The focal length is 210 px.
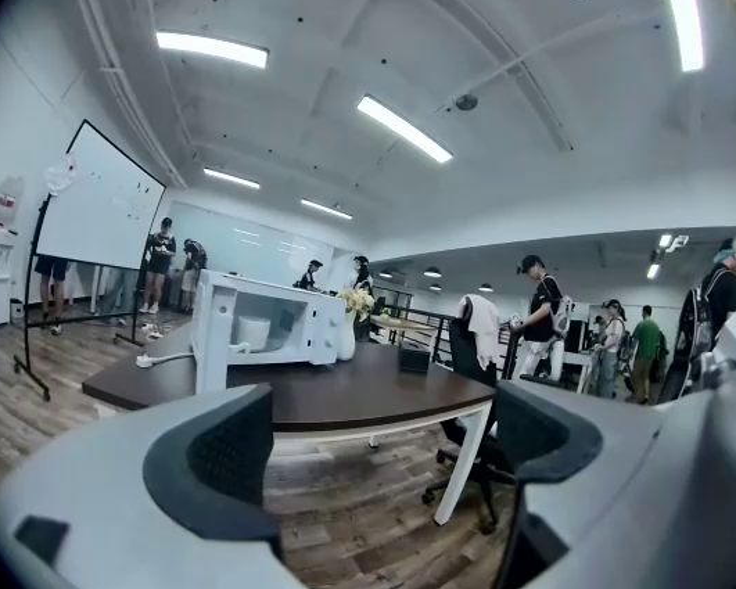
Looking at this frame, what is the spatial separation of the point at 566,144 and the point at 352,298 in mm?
3362

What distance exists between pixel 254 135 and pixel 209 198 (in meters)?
1.950

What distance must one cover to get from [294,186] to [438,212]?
385.9cm

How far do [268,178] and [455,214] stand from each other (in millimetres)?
4724

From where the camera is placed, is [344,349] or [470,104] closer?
[344,349]

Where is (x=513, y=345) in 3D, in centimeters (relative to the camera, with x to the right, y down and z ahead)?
(179.6, 66.9, 221.8)

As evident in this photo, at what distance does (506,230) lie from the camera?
8.435ft

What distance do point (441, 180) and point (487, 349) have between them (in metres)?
3.819

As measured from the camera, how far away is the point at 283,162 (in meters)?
4.230

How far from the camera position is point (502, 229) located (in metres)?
2.625

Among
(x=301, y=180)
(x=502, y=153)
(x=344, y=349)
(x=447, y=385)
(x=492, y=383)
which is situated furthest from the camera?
(x=301, y=180)

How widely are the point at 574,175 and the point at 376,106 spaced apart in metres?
2.592

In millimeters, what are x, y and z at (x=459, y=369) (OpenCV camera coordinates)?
(488, 414, 1040)

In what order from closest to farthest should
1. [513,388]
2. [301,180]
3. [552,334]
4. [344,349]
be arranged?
[513,388] < [344,349] < [552,334] < [301,180]

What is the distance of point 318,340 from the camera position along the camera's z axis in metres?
0.723

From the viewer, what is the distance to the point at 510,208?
8.249 ft

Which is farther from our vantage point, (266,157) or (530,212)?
(266,157)

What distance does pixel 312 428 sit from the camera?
0.403 m

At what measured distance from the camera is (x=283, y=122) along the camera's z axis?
9.968 feet

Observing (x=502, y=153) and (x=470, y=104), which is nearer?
(x=470, y=104)

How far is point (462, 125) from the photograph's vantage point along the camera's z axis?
7.502 feet

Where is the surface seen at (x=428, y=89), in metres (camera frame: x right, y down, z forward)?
(0.707, -2.618, 1.899)

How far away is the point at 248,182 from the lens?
381.6cm
